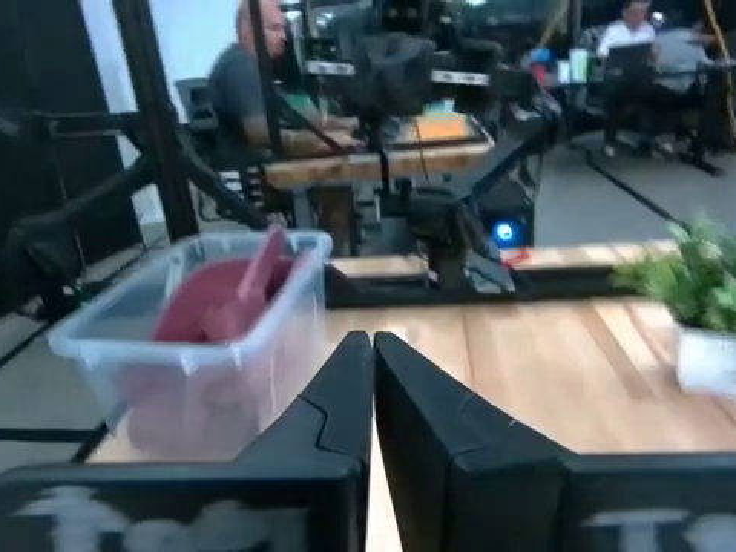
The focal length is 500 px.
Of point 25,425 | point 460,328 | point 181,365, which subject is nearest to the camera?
point 181,365

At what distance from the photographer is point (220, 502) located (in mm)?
33

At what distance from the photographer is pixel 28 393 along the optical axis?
6.771 feet

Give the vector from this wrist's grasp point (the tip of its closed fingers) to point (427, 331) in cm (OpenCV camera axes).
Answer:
(7.0, 5.2, 52.2)

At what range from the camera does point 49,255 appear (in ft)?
2.44

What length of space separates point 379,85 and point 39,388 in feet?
7.60

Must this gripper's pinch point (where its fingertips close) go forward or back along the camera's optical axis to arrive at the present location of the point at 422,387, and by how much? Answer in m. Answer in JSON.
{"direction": "back", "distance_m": 0.032}

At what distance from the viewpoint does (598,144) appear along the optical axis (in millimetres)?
4100

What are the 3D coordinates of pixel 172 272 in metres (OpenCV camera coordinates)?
(-0.219, -0.004, 0.541)

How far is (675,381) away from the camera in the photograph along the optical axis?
50.4 centimetres

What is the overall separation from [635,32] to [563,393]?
13.562 ft

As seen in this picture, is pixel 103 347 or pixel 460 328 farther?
pixel 460 328

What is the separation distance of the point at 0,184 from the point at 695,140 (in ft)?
15.78

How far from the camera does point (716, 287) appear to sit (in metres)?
0.44

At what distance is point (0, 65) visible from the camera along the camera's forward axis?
269.7cm

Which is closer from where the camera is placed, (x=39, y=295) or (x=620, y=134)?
(x=39, y=295)

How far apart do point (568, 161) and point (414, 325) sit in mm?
4006

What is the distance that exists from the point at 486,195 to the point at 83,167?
112.15 inches

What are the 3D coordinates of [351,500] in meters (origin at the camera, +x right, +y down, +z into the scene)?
(-0.001, 0.016, 0.034)

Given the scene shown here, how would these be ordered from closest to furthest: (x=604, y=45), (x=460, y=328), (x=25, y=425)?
1. (x=460, y=328)
2. (x=25, y=425)
3. (x=604, y=45)

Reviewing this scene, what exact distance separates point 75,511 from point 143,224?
3.67m

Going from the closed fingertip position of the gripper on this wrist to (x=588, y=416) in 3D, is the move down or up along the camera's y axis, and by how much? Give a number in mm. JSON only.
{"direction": "down", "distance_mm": 110}

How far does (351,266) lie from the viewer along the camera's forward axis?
833 mm

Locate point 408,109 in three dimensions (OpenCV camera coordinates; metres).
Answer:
(0.035, -0.149, 0.447)

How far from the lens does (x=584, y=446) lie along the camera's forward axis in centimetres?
43.5

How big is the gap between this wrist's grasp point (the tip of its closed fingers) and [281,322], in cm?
30.9

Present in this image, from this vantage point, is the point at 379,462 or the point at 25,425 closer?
the point at 379,462
